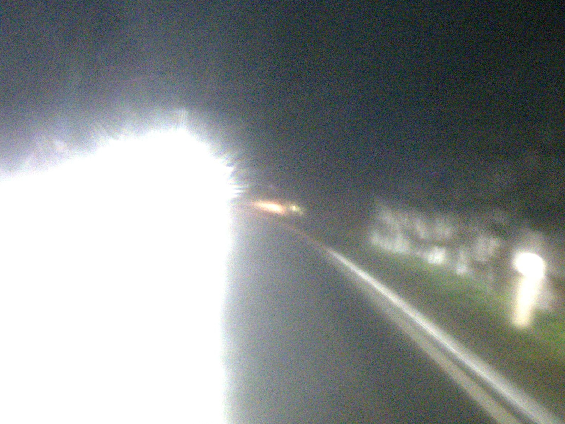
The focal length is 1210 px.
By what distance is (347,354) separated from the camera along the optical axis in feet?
37.8

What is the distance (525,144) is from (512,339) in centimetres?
435

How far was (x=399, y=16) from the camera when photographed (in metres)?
63.0

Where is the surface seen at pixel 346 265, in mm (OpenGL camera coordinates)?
(1311, -1091, -24920)

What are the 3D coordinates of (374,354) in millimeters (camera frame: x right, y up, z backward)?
(855, -1318, -11254)

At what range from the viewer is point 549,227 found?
11.6m

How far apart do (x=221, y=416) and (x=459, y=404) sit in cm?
185

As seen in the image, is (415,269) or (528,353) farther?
(415,269)

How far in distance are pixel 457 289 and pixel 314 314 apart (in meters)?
2.17

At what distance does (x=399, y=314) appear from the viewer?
14967 millimetres

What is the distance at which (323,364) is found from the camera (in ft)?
35.6

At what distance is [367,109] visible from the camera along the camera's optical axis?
70.4 meters

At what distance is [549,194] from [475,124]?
233 inches

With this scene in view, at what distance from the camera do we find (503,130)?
17.2m

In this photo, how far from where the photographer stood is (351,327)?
13.6 m

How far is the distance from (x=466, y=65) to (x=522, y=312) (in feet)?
89.5

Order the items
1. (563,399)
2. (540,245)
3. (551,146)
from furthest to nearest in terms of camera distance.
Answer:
1. (551,146)
2. (540,245)
3. (563,399)

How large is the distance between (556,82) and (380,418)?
715 centimetres

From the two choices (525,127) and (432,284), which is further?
(432,284)

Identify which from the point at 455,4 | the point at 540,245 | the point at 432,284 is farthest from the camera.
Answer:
the point at 455,4

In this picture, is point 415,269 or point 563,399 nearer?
point 563,399

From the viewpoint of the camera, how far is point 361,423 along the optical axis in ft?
26.1

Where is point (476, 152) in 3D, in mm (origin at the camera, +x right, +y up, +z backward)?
(3014, 919, -18731)
